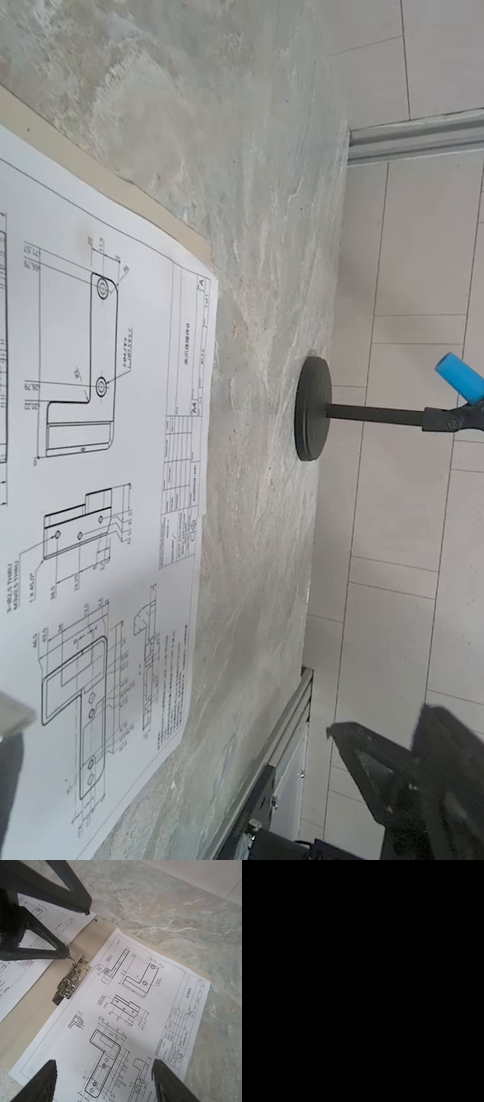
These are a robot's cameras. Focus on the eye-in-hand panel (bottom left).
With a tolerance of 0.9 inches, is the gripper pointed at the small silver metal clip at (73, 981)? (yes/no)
No
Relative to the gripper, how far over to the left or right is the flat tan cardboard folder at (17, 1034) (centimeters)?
Left by 13.0 centimeters
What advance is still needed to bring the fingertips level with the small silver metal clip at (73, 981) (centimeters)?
Approx. 16.2 centimeters
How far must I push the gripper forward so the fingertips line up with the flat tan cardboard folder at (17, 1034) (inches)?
Approx. 3.7 inches
